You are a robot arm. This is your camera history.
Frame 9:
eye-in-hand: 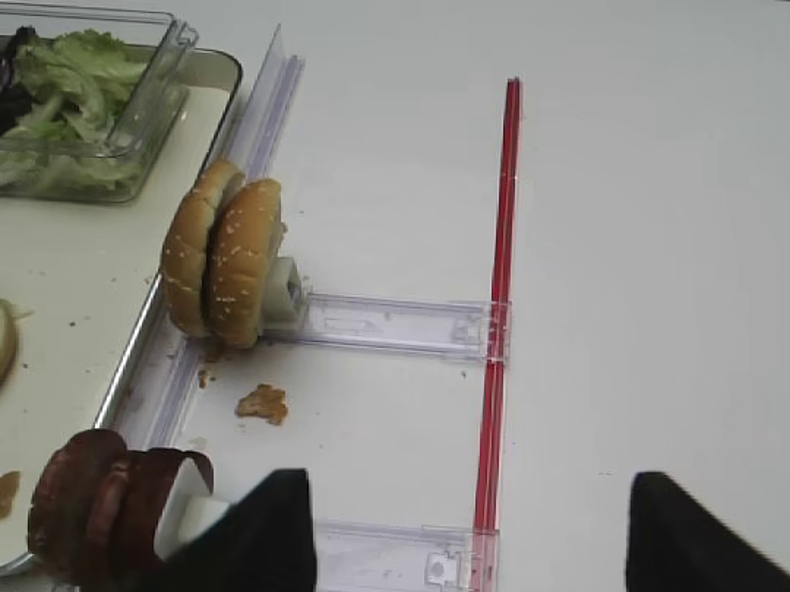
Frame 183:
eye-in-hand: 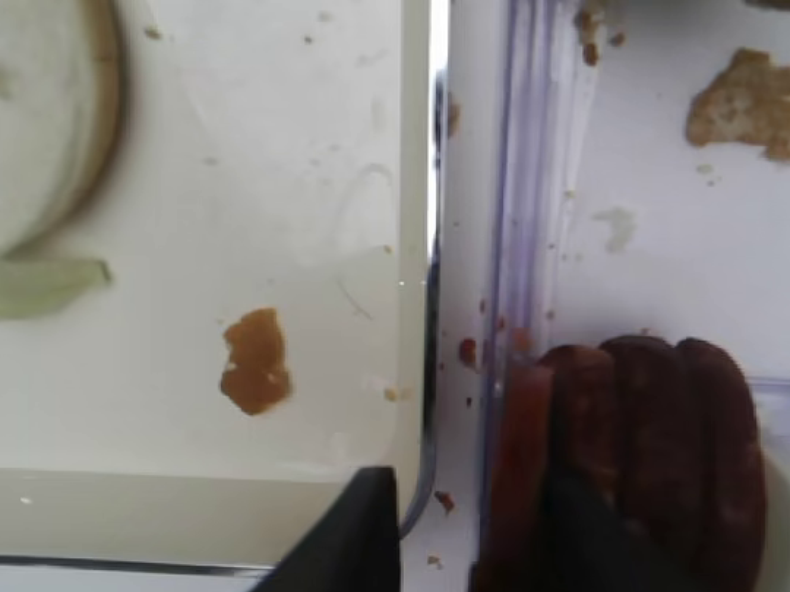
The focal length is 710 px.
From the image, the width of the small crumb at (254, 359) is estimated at 1.4 centimeters.
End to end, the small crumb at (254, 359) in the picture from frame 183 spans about 2.5 centimeters.
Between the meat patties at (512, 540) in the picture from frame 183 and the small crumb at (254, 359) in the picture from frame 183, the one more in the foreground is the meat patties.
